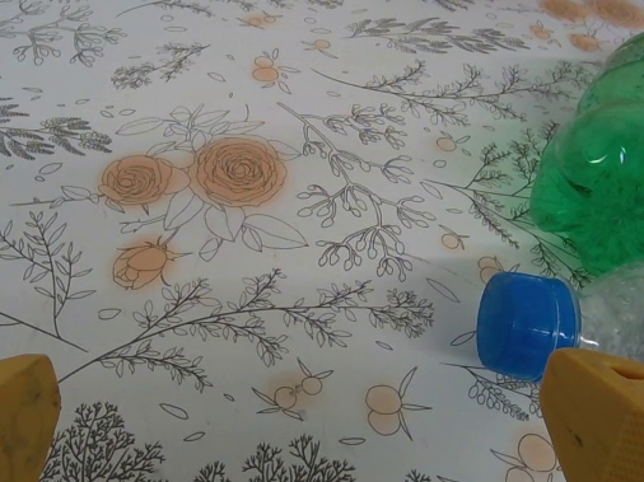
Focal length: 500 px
In a NumPy image array indexed as img[row, col] with row 0 at the top, is the row index of the green bottle near x=638, y=140 larger than that of the blue cap near x=526, y=324?
A: yes
B: no
Answer: B
To decrease the gap between the green bottle near x=638, y=140 and the blue cap near x=526, y=324 by moving only the green bottle near x=638, y=140, do I sweep it right or left in the image?
A: right
B: left
Answer: B
A point one quarter of the way from the green bottle near x=638, y=140 toward the blue cap near x=526, y=324 lies on which side of the green bottle near x=638, y=140, left or right?
A: left
B: right
Answer: A
